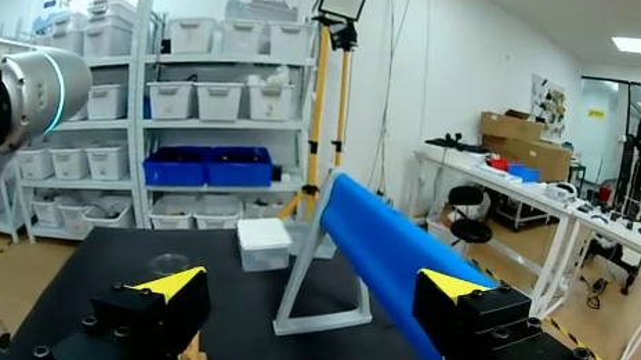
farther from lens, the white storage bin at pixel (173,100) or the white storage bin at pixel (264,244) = The white storage bin at pixel (173,100).
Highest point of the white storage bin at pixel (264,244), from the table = 0.06 metres.
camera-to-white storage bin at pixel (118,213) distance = 1.79 metres.
